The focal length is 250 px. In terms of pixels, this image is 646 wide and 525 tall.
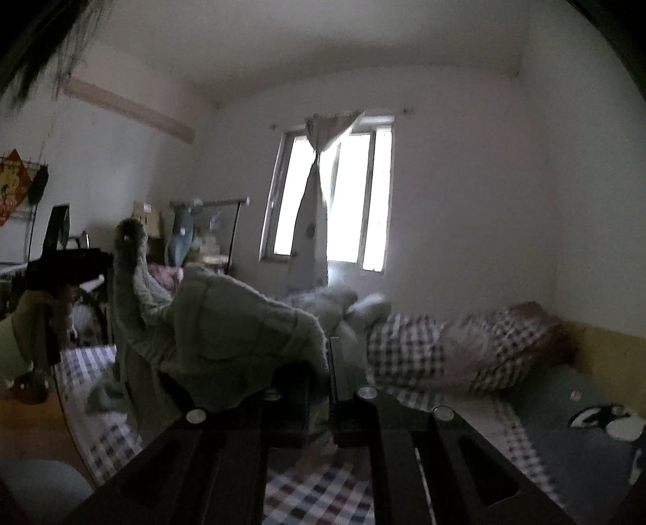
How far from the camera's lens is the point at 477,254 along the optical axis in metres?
1.26

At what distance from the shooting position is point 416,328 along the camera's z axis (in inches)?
42.87

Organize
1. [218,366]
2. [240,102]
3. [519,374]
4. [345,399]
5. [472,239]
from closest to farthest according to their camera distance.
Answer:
1. [345,399]
2. [218,366]
3. [519,374]
4. [472,239]
5. [240,102]

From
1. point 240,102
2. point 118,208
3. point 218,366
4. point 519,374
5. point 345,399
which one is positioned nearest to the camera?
point 345,399

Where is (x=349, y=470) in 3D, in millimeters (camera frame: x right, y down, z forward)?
(70, 437, 446)

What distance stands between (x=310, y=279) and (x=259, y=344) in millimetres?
1530

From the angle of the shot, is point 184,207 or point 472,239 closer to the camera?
point 472,239

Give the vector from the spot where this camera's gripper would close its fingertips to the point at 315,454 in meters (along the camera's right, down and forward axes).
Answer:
(-0.010, 0.361, 0.341)

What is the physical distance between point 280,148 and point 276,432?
7.242 feet

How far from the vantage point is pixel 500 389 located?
828 mm

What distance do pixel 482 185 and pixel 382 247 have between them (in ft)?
2.70

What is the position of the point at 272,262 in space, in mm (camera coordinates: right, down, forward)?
(-350, -135, 1869)

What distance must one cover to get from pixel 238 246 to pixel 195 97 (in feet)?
6.51

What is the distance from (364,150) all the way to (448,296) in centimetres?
123.4

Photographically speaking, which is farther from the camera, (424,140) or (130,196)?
(130,196)

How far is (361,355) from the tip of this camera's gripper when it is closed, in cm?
74.6

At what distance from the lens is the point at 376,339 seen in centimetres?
104.0

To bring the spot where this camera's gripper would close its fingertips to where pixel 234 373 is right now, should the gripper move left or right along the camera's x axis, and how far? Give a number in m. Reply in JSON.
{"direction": "left", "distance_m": 0.038}

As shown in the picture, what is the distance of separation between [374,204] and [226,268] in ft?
3.93

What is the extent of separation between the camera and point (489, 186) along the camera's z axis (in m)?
1.23

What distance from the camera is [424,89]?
4.615ft

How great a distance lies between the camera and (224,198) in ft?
6.87

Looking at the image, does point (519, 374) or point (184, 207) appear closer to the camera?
point (519, 374)

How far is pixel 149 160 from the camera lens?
1765 mm

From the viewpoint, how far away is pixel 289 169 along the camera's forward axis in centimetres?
193.4

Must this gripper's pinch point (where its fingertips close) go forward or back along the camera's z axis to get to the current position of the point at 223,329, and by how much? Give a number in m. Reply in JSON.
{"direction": "back", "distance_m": 0.035}

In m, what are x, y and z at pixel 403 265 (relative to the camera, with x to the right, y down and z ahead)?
(0.519, -0.092, 1.465)
